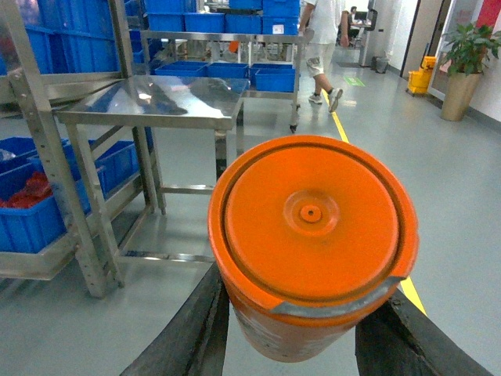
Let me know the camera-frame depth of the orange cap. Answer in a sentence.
The depth is 6.5 cm.

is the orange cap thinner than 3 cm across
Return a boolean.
False

